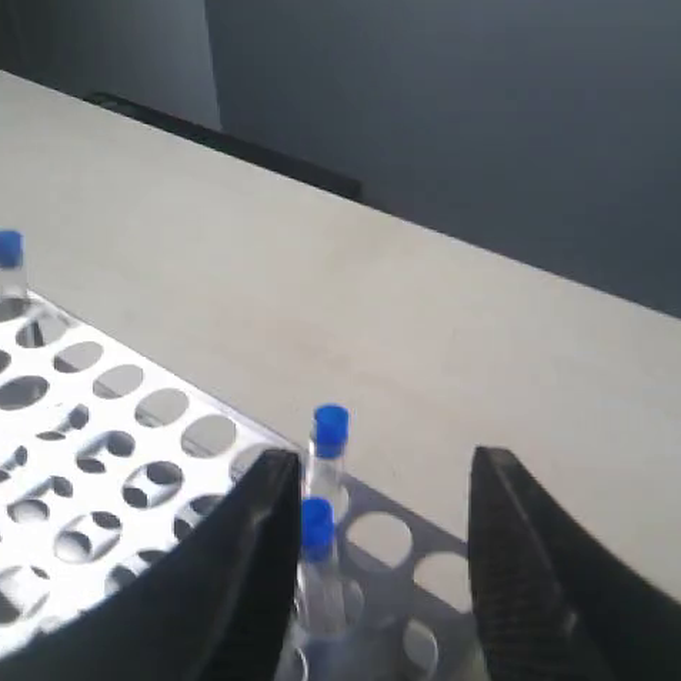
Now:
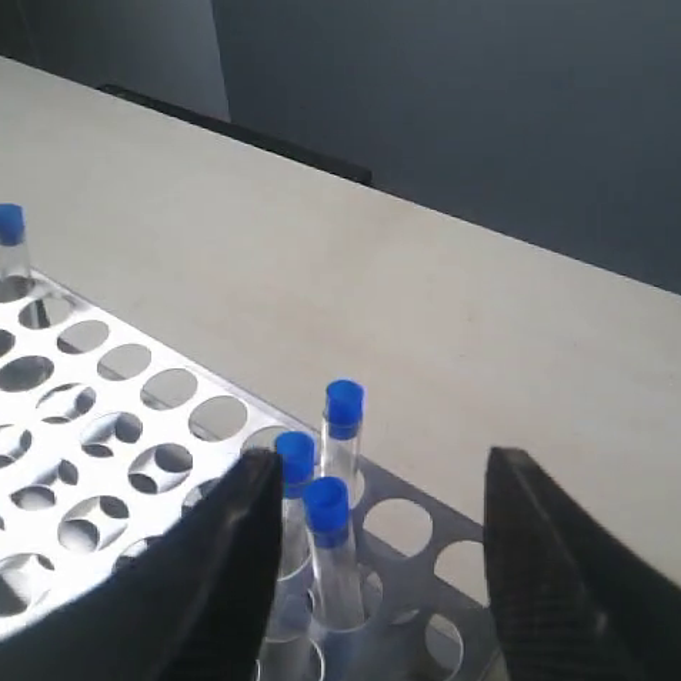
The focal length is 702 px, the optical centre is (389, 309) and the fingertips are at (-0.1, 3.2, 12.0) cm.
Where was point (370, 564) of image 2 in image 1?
[352, 575]
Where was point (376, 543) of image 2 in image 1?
[358, 555]
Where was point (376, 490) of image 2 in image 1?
[359, 504]
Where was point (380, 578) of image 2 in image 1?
[361, 588]
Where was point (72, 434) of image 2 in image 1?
[66, 450]
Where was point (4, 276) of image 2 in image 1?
[2, 297]
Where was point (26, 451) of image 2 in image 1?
[21, 466]
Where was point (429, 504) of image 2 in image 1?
[408, 518]
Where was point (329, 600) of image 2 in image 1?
[313, 609]
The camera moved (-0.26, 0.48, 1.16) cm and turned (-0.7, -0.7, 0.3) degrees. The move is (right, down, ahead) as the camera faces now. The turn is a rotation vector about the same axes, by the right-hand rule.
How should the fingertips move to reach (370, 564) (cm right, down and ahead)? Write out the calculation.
Same point in image 1: (352, 575)
Lens distortion: small
With the camera's turn undone = (352, 575) rotated by (0.7, 0.7, -0.3) degrees = (362, 565)
Shift in x = 362 - 370 = -8 px, too small to triangulate
Depth by eye: about 20.4 cm
Right of the camera = (x - centre x) * depth / focal length = (370 - 389) * 20.4 / 702 = -0.6 cm
Down from the camera = (y - centre y) * depth / focal length = (564 - 309) * 20.4 / 702 = 7.4 cm
From the fingertips = (right, down, depth) - fingertips = (-0.6, 7.4, 20.4) - (-0.1, 3.2, 12.0) = (-0.5, 4.2, 8.4) cm
Between the fingers? no
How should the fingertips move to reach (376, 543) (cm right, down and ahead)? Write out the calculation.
Same point in image 1: (358, 555)
Lens distortion: small
With the camera's turn undone = (358, 555) rotated by (0.7, 0.7, -0.3) degrees = (368, 545)
Shift in x = 368 - 376 = -8 px, too small to triangulate
Depth by eye: about 21.8 cm
Right of the camera = (x - centre x) * depth / focal length = (376 - 389) * 21.8 / 702 = -0.4 cm
Down from the camera = (y - centre y) * depth / focal length = (543 - 309) * 21.8 / 702 = 7.3 cm
From the fingertips = (right, down, depth) - fingertips = (-0.4, 7.3, 21.8) - (-0.1, 3.2, 12.0) = (-0.3, 4.1, 9.8) cm
Between the fingers? no
